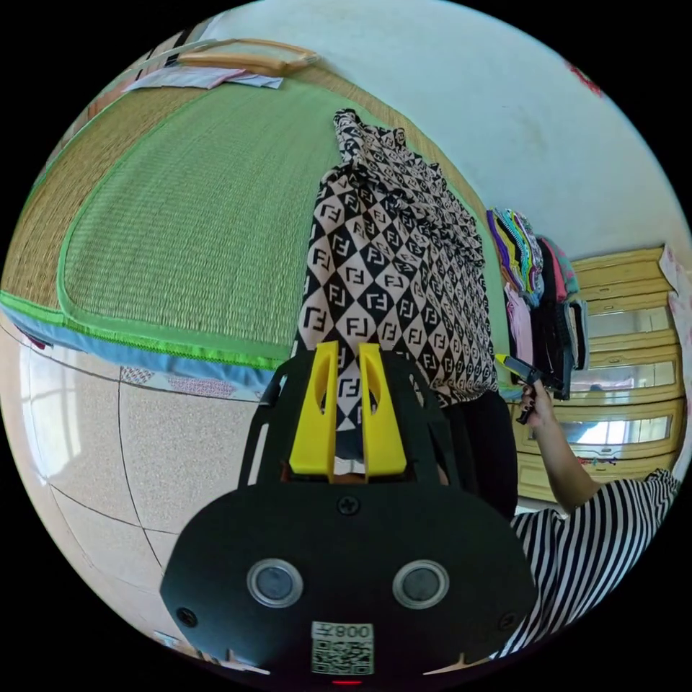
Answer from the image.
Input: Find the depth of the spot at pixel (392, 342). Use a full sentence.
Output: The distance between the camera and the spot at pixel (392, 342) comes out to 306 millimeters.
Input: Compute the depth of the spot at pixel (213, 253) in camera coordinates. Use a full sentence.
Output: The spot at pixel (213, 253) sits 193 millimeters from the camera.
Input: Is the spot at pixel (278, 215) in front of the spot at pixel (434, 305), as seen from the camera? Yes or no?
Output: yes
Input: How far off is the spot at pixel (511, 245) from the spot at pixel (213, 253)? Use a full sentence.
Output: The real-world distance between the spot at pixel (213, 253) and the spot at pixel (511, 245) is approximately 1371 millimeters.
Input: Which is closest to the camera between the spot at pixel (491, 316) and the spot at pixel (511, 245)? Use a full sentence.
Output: Weighing the spot at pixel (491, 316) against the spot at pixel (511, 245) for camera distance, the nearer is the spot at pixel (491, 316).
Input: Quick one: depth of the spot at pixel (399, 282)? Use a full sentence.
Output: In this image, the depth of the spot at pixel (399, 282) is roughly 317 millimeters.
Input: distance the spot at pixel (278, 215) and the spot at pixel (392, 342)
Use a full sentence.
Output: The segment joining the spot at pixel (278, 215) and the spot at pixel (392, 342) has a length of 256 millimeters.
